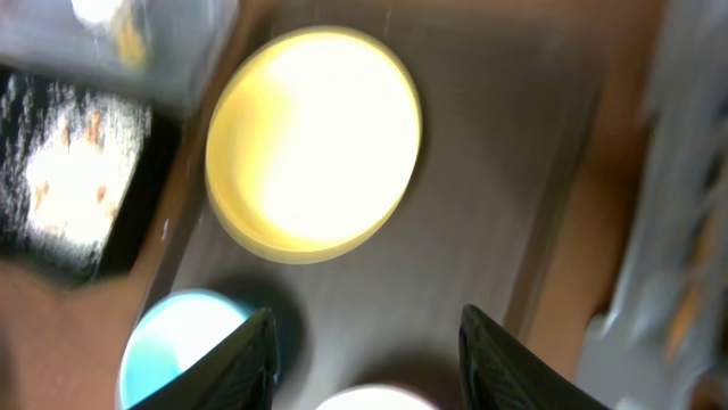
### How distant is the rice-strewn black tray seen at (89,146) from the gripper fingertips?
40.7 centimetres

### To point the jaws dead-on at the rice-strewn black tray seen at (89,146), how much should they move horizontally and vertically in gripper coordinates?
left by 28.1 centimetres and down by 3.2 centimetres

